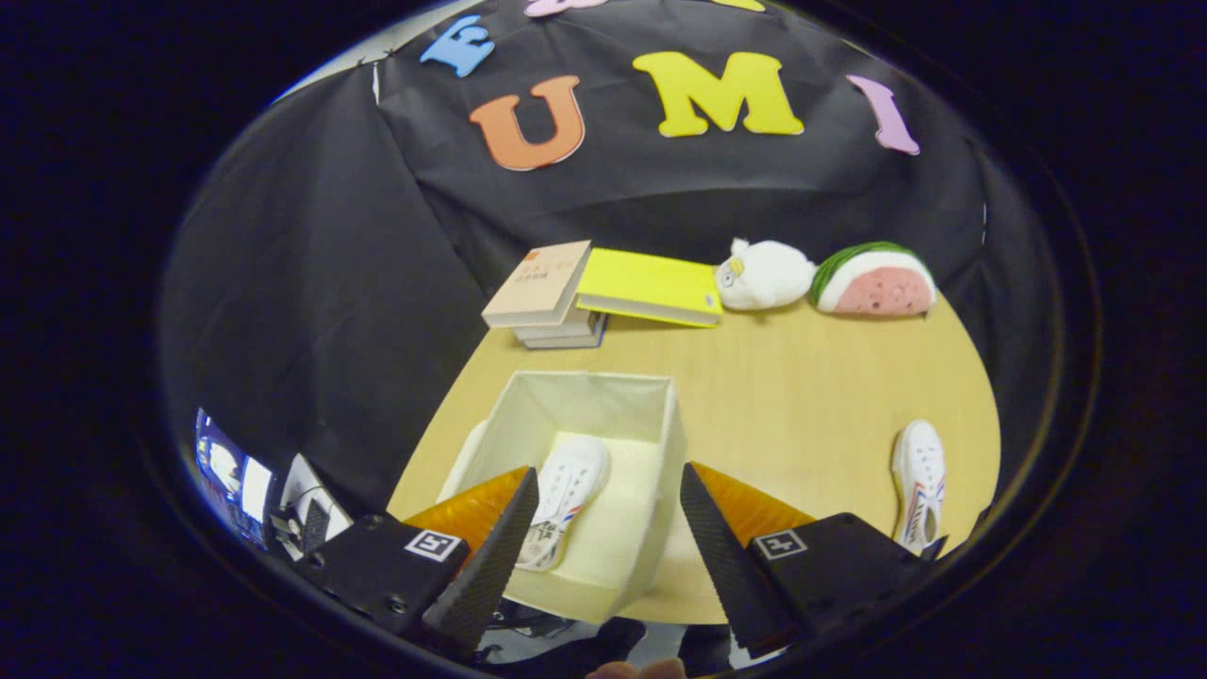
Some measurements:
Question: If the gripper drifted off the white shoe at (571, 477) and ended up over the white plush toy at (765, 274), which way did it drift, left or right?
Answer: right

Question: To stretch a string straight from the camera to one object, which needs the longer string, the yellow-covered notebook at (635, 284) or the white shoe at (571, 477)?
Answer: the yellow-covered notebook

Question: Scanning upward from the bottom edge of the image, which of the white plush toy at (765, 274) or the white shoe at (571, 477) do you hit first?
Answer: the white shoe

